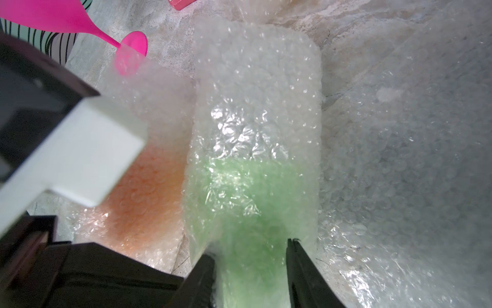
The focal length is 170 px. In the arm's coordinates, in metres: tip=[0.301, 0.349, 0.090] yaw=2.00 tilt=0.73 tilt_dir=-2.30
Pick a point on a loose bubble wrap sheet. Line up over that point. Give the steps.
Loose bubble wrap sheet: pixel (413, 160)
Spot straight below the gripper: (277, 224)
Offset right in the picture: about 0.111 m
Offset up in the picture: about 0.054 m
Picture right, in the arm's axes = (cos(yaw), sin(yaw)) = (cos(2.00), sin(2.00)) = (-0.416, 0.909)
Picture up, in the arm's axes = (-sin(yaw), cos(yaw)) = (-0.909, -0.416)
Move = offset right * picture right + offset up * picture up = 0.111 * (-0.416, 0.909) + 0.054 * (-0.909, -0.416) = (-0.095, 0.078) m
New position = tip + move = (0.301, 0.349) + (-0.095, 0.078) = (0.206, 0.427) m
Distance to move = sqrt((-0.095)^2 + 0.078^2) = 0.123 m
Lined up before moving (within 0.02 m)? 0.123 >= 0.02, so no
